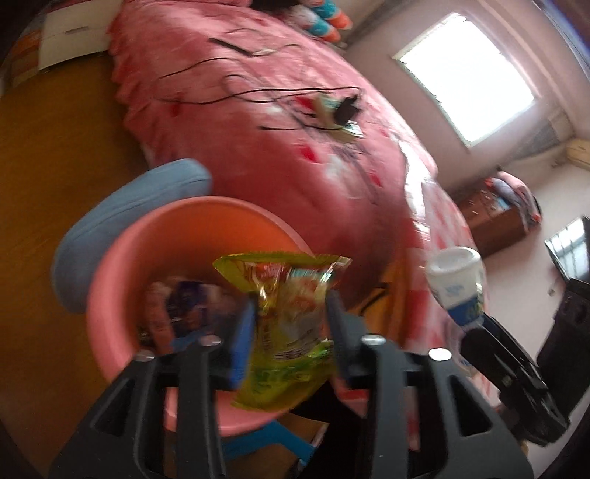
- The spot at (235, 75) — depth?
- 36.9 centimetres.
- Distance between the spot at (448, 157) and the spot at (135, 189) please
- 288.2 centimetres.
- Tell me the depth offset from the spot at (355, 164) to the spot at (471, 158).
- 138.6 centimetres.
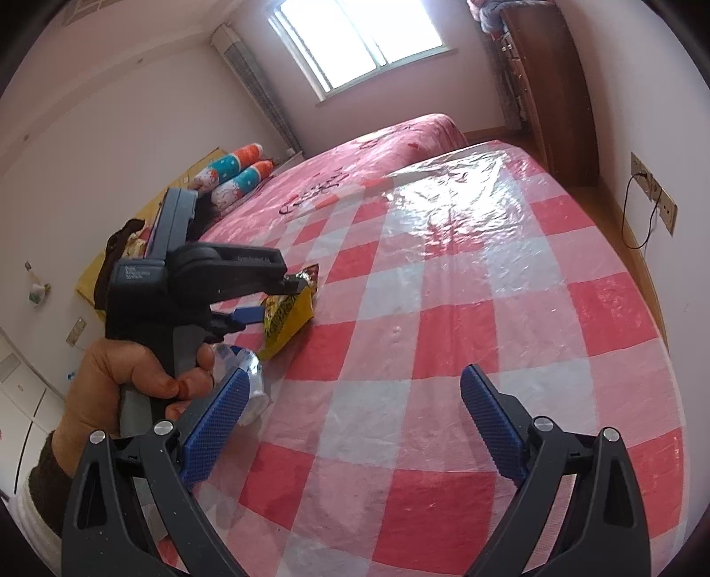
- The spot at (266, 144) — depth?
- 264.2 centimetres.
- Distance between the spot at (227, 96) and the spot at (324, 384) please
- 332.7 centimetres.
- Tell me the depth offset from the spot at (324, 384) to the spot at (550, 132).
- 68.9 centimetres.
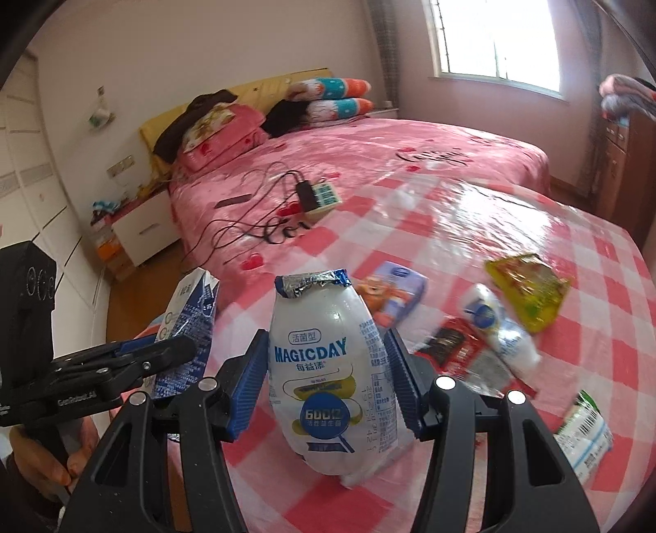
- The spot at (250, 254) — depth?
- 52.1 centimetres.
- Distance between the spot at (379, 233) and the spot at (497, 133) please
- 249.5 centimetres.
- Tell me the depth offset from the spot at (456, 245) to the spot at (379, 233).
- 4.8 centimetres.
